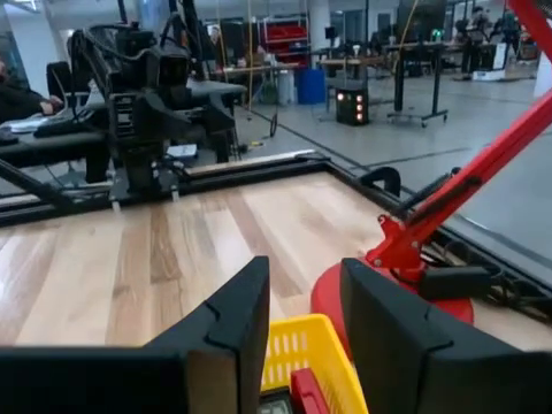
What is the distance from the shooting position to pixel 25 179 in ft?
2.04

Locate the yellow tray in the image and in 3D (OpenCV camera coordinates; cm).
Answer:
[298, 344], at (1.7, 10.5, 28.5)

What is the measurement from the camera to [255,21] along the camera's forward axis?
4655mm

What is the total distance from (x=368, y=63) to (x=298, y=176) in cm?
436.2

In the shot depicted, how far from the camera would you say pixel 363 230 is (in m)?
0.53

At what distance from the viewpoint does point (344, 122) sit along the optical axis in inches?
205.40

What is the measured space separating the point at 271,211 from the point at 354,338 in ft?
1.75

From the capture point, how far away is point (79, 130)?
39.81 inches

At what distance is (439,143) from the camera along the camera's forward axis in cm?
401.6

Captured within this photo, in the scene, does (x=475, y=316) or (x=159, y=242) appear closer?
(x=475, y=316)

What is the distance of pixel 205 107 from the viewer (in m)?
0.53

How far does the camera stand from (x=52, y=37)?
4.37 m

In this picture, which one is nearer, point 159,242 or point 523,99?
point 159,242

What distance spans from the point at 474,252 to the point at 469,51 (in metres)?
5.75

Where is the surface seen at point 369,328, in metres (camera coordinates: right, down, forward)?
(0.020, 0.027, 0.082)

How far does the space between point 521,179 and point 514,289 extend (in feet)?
10.86

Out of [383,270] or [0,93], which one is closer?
[383,270]

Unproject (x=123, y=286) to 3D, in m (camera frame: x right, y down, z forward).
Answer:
(-0.183, 0.096, 0.443)
